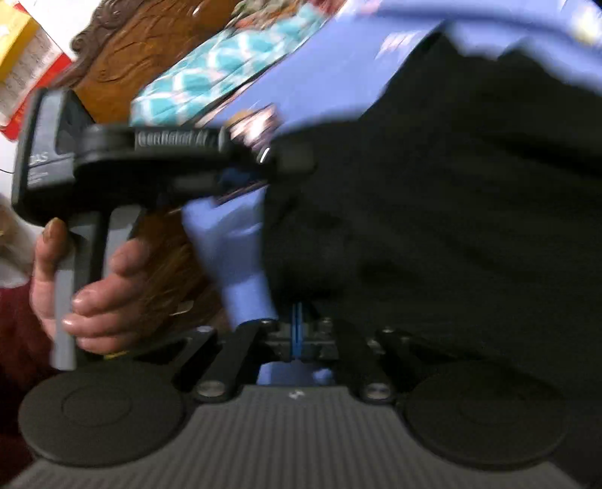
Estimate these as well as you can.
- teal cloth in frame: yes
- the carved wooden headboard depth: 66.9 centimeters
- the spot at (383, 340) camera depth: 8.5 centimeters
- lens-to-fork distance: no fork in view
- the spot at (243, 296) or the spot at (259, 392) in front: the spot at (259, 392)
